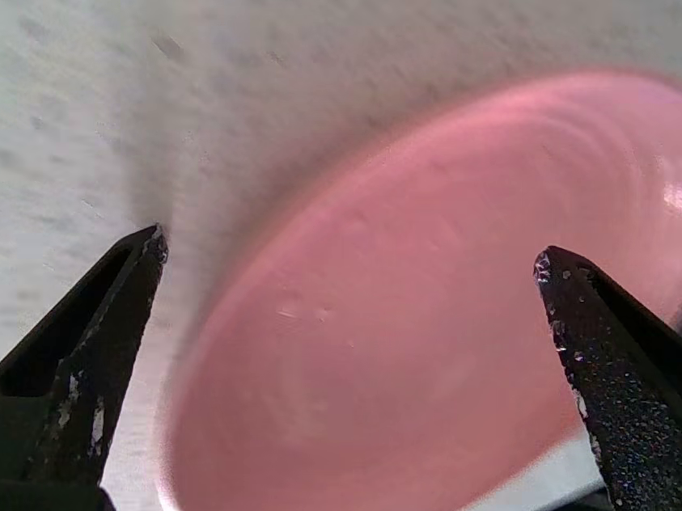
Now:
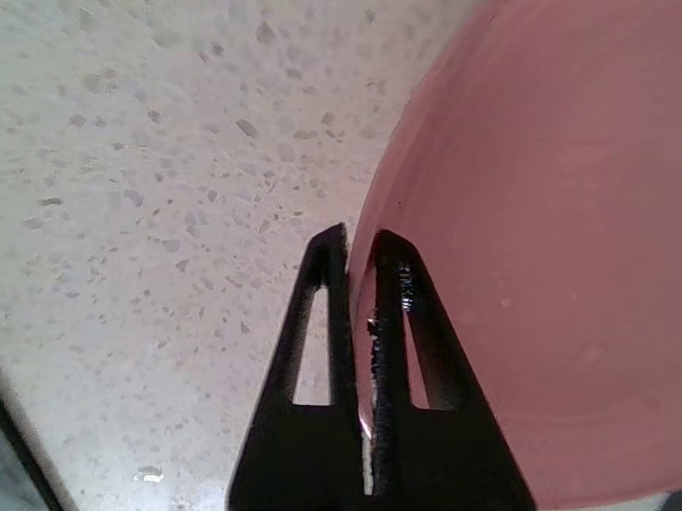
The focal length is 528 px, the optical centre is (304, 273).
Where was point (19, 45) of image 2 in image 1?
out of view
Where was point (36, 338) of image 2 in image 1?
out of view
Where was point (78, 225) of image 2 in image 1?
out of view
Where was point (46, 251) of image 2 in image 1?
out of view
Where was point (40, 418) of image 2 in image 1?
out of view
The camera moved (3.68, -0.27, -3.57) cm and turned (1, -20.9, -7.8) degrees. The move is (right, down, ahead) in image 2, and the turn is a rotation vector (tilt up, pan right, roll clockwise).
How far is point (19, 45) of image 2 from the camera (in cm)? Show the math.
Same point in image 1: out of view, so can't triangulate
Depth ≈ 12.8 cm
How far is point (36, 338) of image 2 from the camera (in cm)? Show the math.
Same point in image 1: out of view, so can't triangulate
Depth ≈ 18.1 cm
